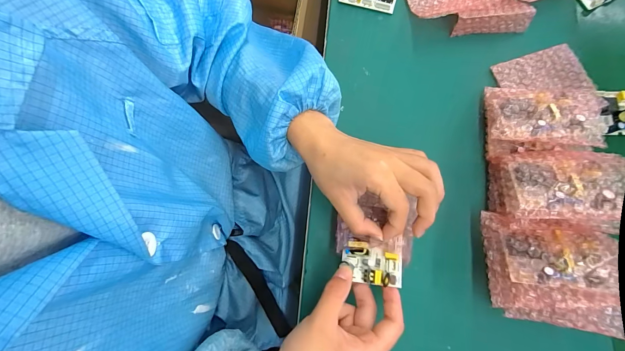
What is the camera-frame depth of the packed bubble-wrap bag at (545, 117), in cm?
34.8
